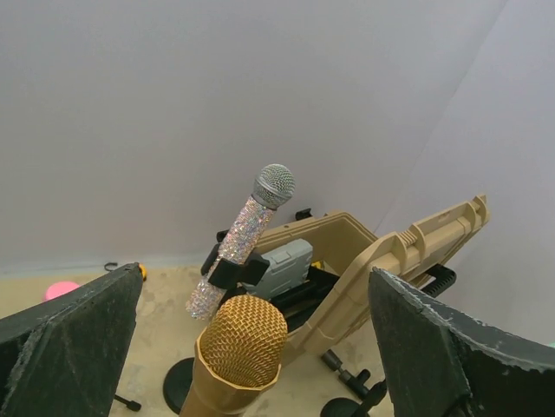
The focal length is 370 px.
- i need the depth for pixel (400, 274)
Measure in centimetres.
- Around 50.0 centimetres
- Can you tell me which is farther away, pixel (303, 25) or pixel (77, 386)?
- Pixel (303, 25)
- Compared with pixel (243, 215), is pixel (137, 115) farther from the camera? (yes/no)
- Yes
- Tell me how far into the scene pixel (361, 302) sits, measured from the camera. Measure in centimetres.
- Around 49.6 centimetres
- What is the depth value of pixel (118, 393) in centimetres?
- Around 62.5 centimetres
